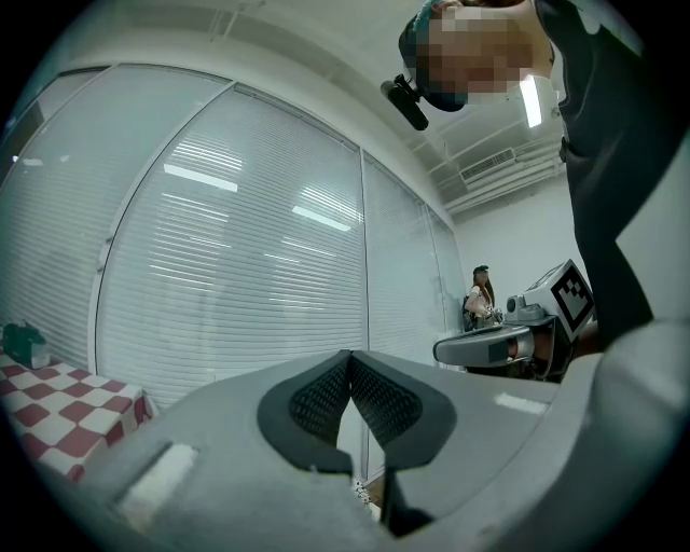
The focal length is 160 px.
Seen from the camera, pixel 325,297 lies at a depth of 0.70m.
Seen from the camera, pixel 248,256 lies at a depth of 0.54m.
Seen from the camera, pixel 399,205 lies at a depth of 1.36m.
Seen from the camera, pixel 424,303 lies at a depth of 1.21m.
Seen from the camera, pixel 230,175 lies at a depth of 0.54m.
Seen from the camera, pixel 436,180 lies at a depth of 2.49m.
The actual distance between pixel 436,180 and pixel 424,303 is close to 2.50m.
